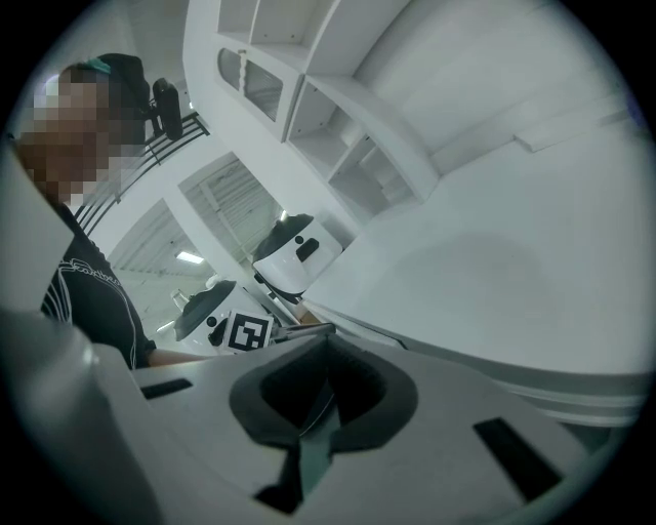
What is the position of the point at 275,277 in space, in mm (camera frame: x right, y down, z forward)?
(-318, 108, 907)

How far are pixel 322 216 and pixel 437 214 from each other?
103.5 cm

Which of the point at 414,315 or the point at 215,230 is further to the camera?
the point at 215,230

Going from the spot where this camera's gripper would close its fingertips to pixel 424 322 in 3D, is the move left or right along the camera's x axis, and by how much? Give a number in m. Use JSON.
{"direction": "right", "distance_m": 0.097}

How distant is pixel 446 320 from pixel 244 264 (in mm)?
6101

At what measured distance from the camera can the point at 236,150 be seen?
140.2cm

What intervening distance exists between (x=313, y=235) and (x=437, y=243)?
0.81 metres

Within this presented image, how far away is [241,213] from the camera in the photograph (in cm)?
328.4

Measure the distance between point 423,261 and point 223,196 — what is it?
3.25 m

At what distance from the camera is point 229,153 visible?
1499 mm

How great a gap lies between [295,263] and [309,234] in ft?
0.66

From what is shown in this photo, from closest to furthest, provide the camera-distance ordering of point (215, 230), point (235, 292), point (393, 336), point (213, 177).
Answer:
point (393, 336)
point (235, 292)
point (213, 177)
point (215, 230)

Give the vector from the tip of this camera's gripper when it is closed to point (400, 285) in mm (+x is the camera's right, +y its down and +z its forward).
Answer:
(103, -18, 87)

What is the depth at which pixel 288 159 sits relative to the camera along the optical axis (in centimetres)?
99.4

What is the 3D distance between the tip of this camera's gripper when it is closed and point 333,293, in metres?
0.23

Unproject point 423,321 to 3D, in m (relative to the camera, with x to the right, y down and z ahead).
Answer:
(0.089, 0.058, 0.125)

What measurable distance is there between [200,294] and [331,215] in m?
0.99

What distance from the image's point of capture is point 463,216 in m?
0.19

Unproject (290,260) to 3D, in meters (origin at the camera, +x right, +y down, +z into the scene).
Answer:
(-0.212, 0.008, 0.871)

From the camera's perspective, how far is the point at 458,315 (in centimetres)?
10.2

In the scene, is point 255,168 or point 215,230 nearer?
point 255,168

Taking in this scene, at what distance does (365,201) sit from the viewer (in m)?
0.63

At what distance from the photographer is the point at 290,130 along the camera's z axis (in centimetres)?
47.6

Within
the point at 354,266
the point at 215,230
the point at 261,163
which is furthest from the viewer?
the point at 215,230

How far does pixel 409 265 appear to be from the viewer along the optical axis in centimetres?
21.3

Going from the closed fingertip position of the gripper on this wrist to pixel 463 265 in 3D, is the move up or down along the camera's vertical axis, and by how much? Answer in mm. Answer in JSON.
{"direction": "up", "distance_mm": 47}

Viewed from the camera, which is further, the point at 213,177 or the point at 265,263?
the point at 213,177
